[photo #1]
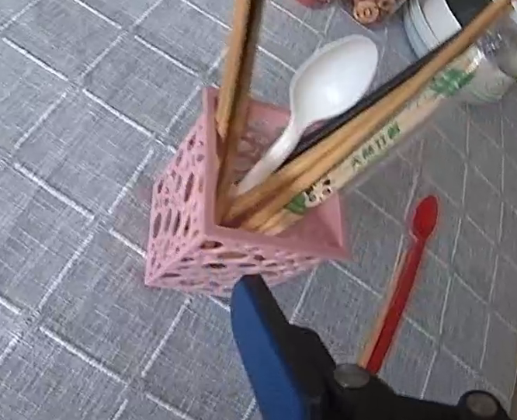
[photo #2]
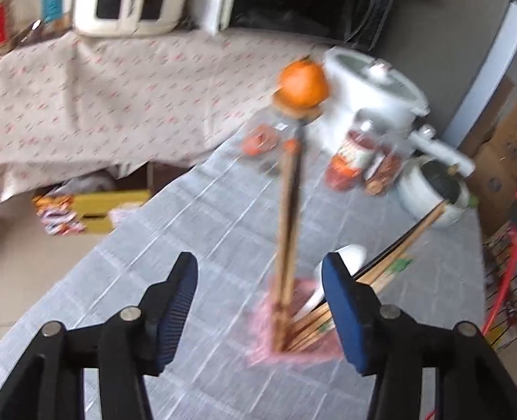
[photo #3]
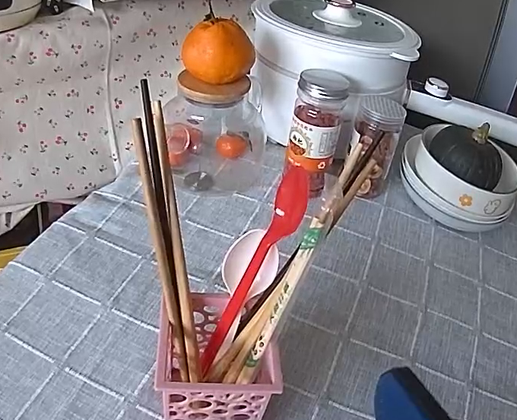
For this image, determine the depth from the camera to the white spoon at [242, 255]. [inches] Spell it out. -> twelve inches
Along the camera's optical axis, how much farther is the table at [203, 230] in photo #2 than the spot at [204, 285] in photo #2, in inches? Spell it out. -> two inches
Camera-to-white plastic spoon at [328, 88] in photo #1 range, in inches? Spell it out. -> nine inches
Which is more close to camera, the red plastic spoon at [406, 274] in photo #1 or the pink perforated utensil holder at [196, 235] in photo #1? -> the pink perforated utensil holder
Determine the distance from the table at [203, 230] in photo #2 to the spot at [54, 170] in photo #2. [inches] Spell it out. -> fifteen inches
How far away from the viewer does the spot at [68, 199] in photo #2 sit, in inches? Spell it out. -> nineteen inches
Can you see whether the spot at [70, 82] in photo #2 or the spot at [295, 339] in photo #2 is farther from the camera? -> the spot at [70, 82] in photo #2
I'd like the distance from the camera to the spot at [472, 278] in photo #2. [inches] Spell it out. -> seventeen inches
